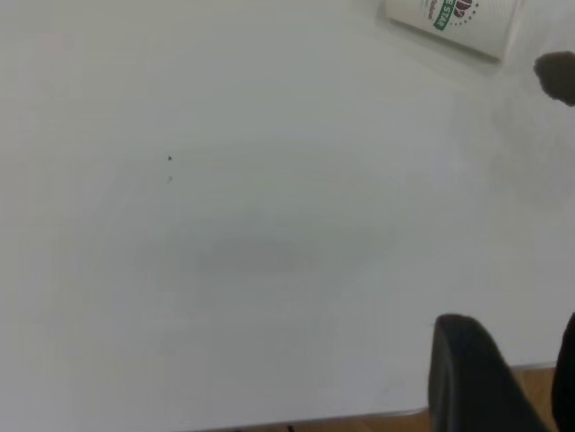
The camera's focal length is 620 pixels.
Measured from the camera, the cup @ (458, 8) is 56.7 centimetres away.
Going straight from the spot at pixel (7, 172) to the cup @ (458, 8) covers 43.0 centimetres.
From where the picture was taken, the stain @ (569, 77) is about 58.9 centimetres away.
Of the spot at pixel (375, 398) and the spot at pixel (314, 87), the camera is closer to the spot at pixel (375, 398).
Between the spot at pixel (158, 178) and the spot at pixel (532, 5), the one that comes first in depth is the spot at pixel (158, 178).
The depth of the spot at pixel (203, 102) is 58.2 centimetres.
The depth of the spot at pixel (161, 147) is 56.0 centimetres.
